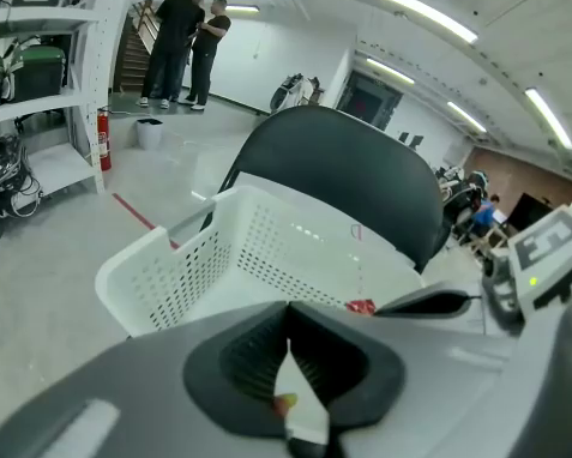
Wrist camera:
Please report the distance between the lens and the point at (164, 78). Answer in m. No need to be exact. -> About 1.5 m
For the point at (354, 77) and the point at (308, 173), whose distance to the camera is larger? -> The point at (354, 77)
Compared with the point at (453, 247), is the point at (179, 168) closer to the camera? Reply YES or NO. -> YES
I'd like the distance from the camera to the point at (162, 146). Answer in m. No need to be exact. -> About 1.5 m
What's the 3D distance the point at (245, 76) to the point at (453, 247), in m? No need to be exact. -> About 5.6 m
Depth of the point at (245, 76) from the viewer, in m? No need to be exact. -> About 3.4 m
